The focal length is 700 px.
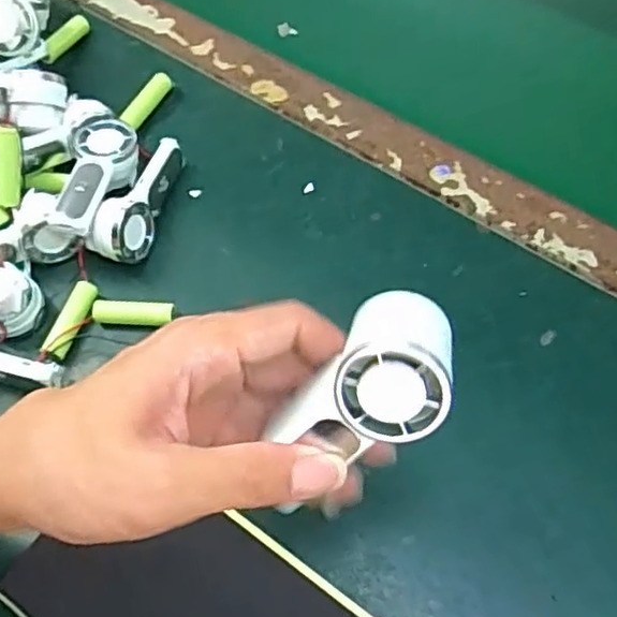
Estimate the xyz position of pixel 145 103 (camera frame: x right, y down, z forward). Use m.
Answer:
(-0.121, -0.152, 0.518)

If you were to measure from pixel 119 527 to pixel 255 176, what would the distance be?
300 mm

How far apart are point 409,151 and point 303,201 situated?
8.2 centimetres

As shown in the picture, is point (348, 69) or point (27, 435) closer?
point (27, 435)

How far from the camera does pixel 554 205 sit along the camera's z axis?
17.80 inches

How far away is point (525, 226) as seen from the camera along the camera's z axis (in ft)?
1.47

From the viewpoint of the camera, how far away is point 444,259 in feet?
1.45

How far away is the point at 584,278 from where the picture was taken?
43.1 cm

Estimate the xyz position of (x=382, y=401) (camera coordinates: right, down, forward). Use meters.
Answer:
(0.026, 0.032, 0.240)

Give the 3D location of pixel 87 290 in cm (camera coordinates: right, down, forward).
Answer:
(-14.0, -1.2, 44.0)

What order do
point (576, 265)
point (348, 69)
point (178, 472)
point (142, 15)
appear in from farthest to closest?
1. point (348, 69)
2. point (142, 15)
3. point (576, 265)
4. point (178, 472)

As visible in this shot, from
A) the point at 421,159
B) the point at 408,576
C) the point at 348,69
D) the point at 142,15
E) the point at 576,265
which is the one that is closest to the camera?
the point at 408,576

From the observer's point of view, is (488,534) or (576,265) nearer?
(488,534)

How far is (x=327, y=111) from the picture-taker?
0.51m

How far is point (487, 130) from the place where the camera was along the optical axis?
623 mm

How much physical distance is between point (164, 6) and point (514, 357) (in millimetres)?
398

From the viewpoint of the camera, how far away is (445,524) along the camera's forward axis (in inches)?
14.77

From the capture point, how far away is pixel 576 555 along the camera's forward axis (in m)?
0.36

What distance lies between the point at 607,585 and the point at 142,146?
1.288 ft

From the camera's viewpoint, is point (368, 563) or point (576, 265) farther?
point (576, 265)

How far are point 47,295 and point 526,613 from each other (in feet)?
1.11

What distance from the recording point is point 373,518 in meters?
0.38

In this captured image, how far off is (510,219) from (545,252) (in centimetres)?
3.1
